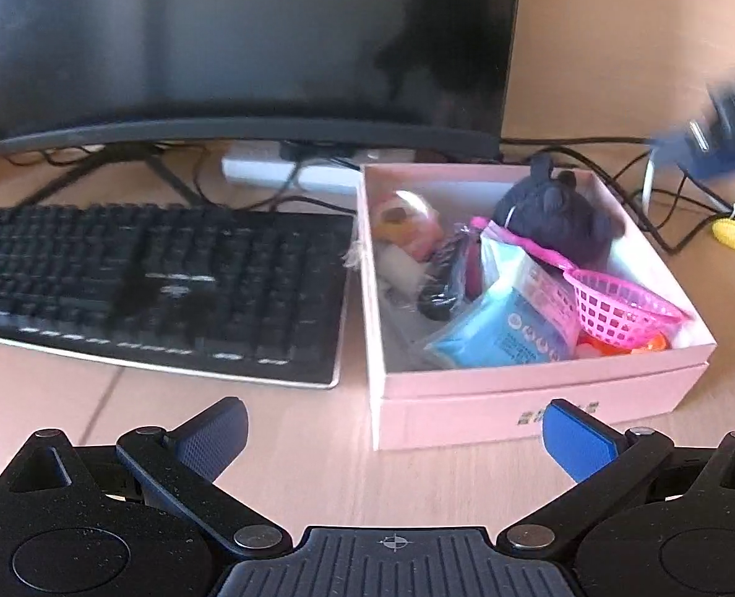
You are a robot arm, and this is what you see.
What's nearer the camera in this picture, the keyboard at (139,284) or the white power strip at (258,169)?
The keyboard.

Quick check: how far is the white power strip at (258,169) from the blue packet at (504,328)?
296 mm.

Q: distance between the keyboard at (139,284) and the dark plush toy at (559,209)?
296 mm.

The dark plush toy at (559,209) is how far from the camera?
301 mm.

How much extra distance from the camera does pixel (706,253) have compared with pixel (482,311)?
143 mm.

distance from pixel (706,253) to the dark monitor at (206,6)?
512 mm.

